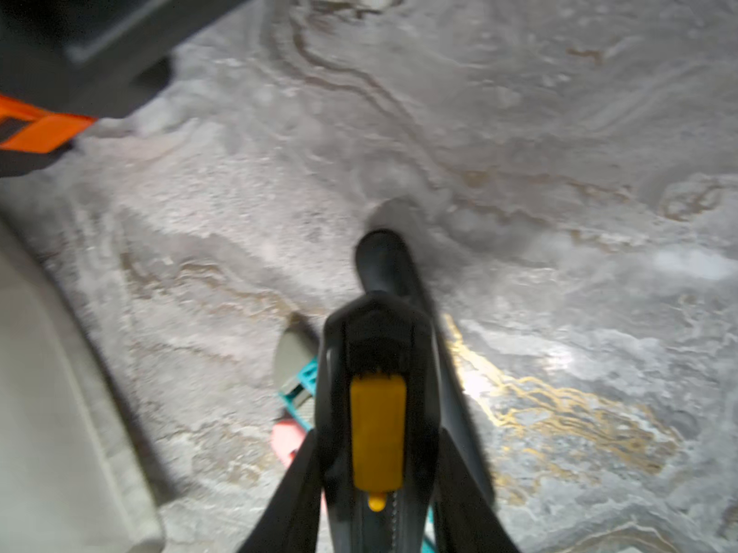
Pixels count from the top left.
(1) Give me the depth of pixel 69,465. Report lengths in m. Digits only.
Solution: 0.196
(2) Depth of pixel 176,254 from the viewer? Report lengths in m. Digits only.
Solution: 0.184
(3) I want to know how far pixel 243,238 is from the camera. Report lengths in m. Digits only.
Solution: 0.172
(4) Camera-to-pixel 693,334 range? Report lengths in m. Digits only.
Solution: 0.131
(5) distance camera pixel 239,229
Report lengths in m. Digits only.
Solution: 0.172
